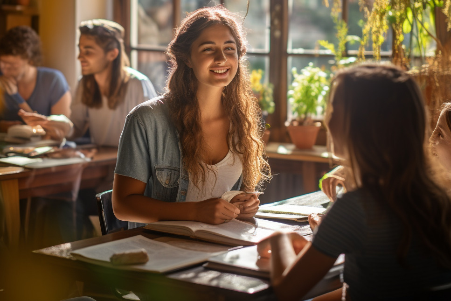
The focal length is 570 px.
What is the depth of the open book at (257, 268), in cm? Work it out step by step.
Opposite edges: (209, 257), (342, 270)
True size ≈ 31.9 cm
Size in the image = √((342 - 209)² + (270 - 257)²) = 134 px
Distance = focal length × true size / size in the image = 570 × 31.9 / 134 = 135.7 cm
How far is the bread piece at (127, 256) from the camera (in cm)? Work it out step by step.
Opposite edges: (109, 261), (148, 255)
True size ≈ 9.3 cm
Size in the image = √((148 - 109)² + (261 - 255)²) = 39 px
Distance = focal length × true size / size in the image = 570 × 9.3 / 39 = 135.9 cm
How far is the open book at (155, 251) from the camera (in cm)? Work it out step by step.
Opposite edges: (75, 250), (204, 261)
True size ≈ 32.7 cm
Size in the image = √((204 - 75)² + (261 - 250)²) = 129 px
Distance = focal length × true size / size in the image = 570 × 32.7 / 129 = 144.5 cm
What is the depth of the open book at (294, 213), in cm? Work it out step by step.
Opposite edges: (259, 208), (323, 214)
True size ≈ 22.4 cm
Size in the image = √((323 - 259)² + (214 - 208)²) = 64 px
Distance = focal length × true size / size in the image = 570 × 22.4 / 64 = 199.5 cm
